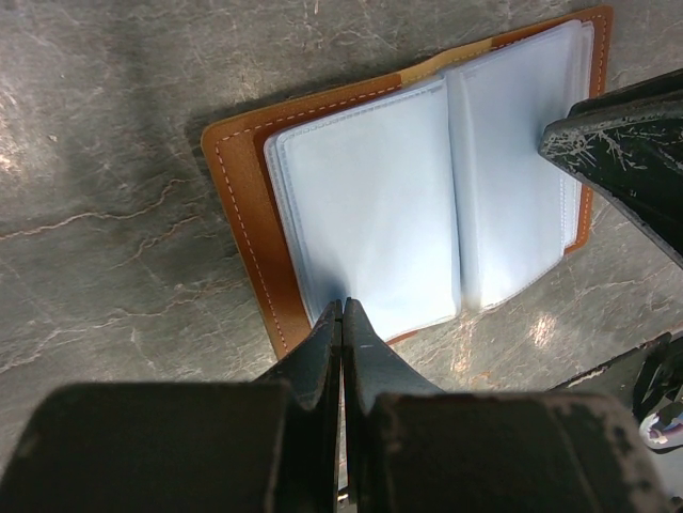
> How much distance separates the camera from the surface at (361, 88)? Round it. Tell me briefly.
I'd estimate 5 inches.
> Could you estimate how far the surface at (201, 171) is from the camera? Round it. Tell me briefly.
Close to 5 inches.
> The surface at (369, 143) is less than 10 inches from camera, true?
Yep.
